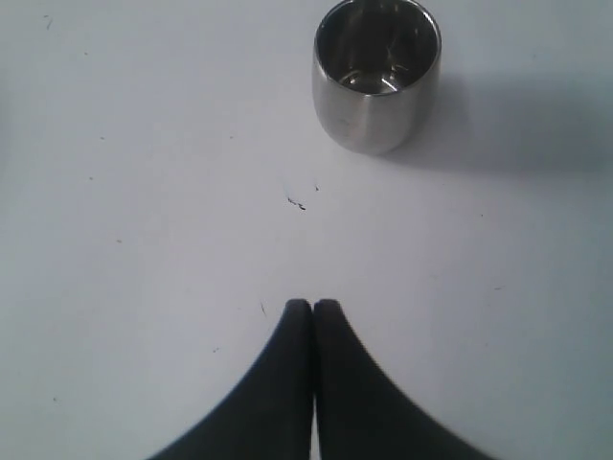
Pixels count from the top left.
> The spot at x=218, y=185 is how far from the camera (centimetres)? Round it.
About 32 cm
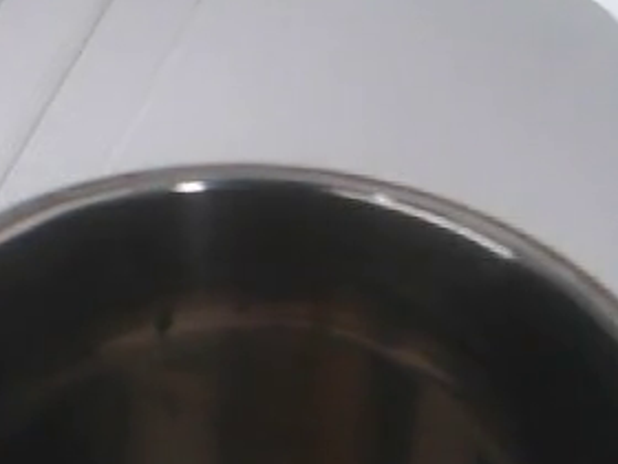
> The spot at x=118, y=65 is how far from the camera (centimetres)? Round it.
About 83 cm
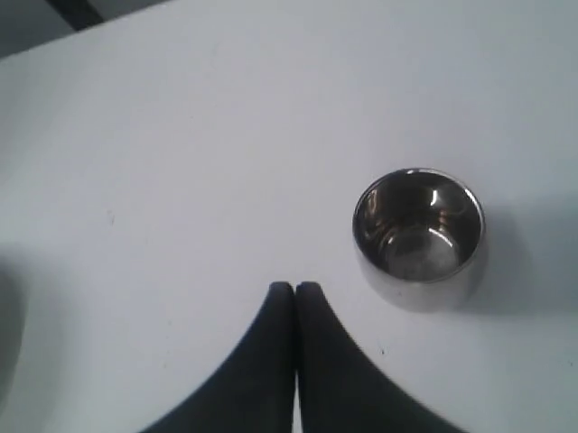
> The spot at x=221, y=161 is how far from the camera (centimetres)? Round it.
About 41 cm
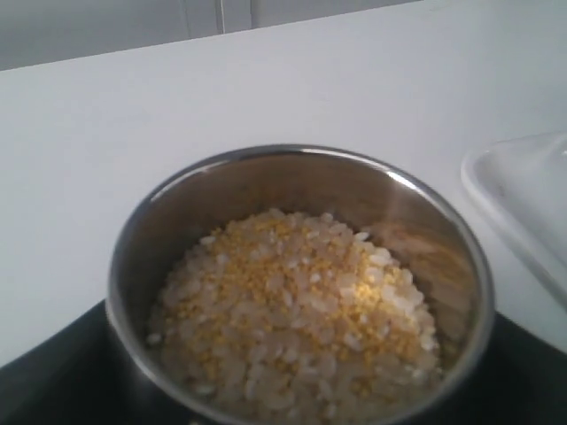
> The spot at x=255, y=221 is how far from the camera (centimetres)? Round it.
About 11 cm
